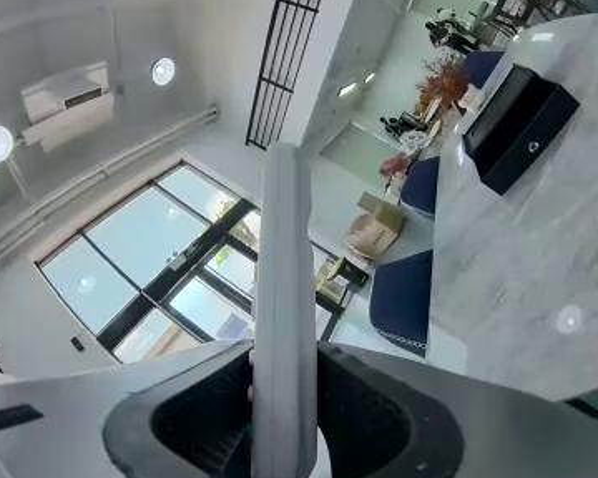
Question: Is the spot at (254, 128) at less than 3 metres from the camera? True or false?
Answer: false

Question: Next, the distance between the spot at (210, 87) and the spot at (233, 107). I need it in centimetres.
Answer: The distance is about 66.0 centimetres.

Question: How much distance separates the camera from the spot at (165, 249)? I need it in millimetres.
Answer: I'd estimate 3646 millimetres.

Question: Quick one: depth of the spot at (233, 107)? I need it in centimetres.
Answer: About 470.0 centimetres.

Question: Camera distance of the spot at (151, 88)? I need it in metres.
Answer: I'd estimate 3.804 metres.

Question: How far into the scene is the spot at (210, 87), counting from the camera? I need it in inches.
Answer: I'd say 176.2 inches.

